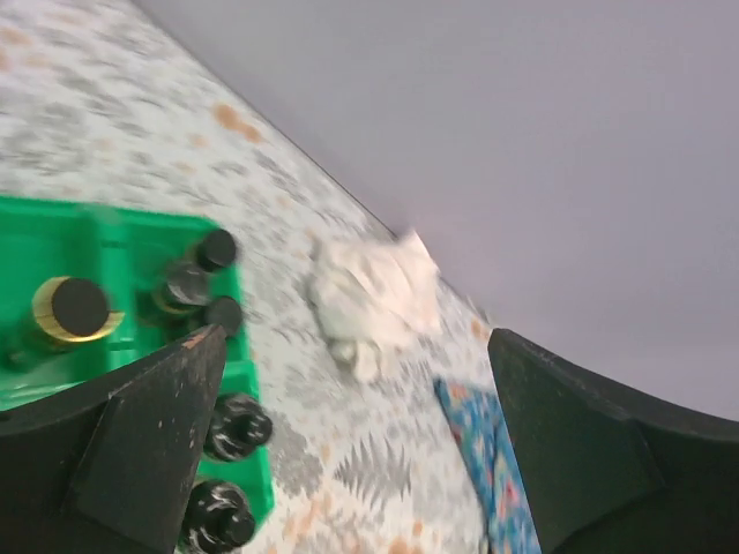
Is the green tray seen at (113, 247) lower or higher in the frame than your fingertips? Higher
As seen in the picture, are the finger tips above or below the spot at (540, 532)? Above
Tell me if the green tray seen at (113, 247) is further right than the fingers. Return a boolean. False
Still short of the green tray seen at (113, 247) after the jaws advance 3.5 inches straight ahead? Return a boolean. True
